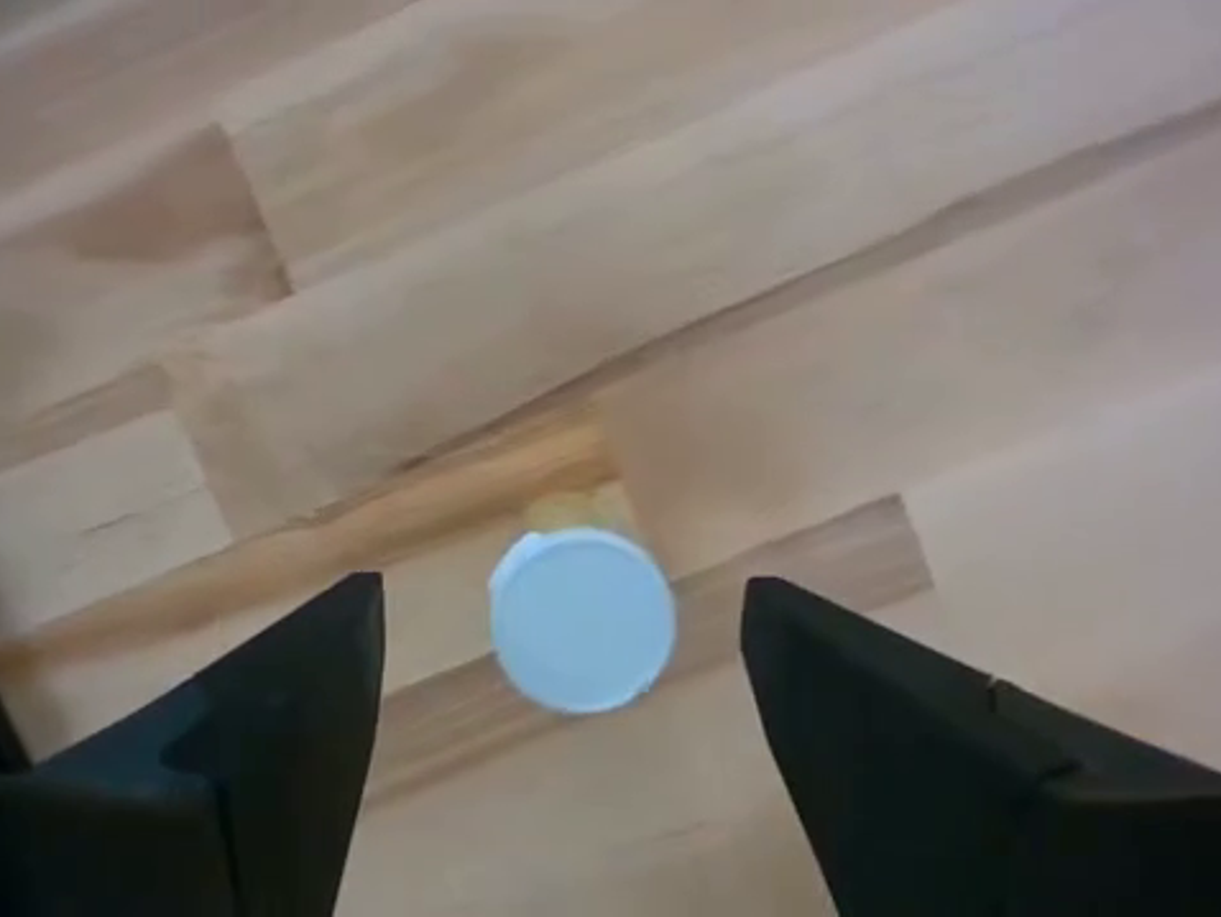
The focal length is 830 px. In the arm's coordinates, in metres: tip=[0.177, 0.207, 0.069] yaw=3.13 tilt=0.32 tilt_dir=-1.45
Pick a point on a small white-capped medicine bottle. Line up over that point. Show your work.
Small white-capped medicine bottle: at (581, 619)
Spot straight below the gripper: (567, 598)
Gap right in the image ~ 0.002 m
Gap up in the image ~ -0.003 m
Image right, in the arm's axes = (cos(yaw), sin(yaw)) = (cos(3.13), sin(3.13)) = (-1.000, 0.012)
Image up, in the arm's axes = (-sin(yaw), cos(yaw)) = (-0.012, -1.000)
Move = gap right * image right + gap up * image up = 0.002 * (-1.000, 0.012) + (-0.003) * (-0.012, -1.000) = (-0.002, 0.003) m
Target = tip + move = (0.177, 0.207) + (-0.002, 0.003) = (0.175, 0.210) m
Length of the move = sqrt((-0.002)**2 + 0.003**2) = 0.004 m
Already lined up (within 0.02 m)? 0.004 < 0.02, so yes
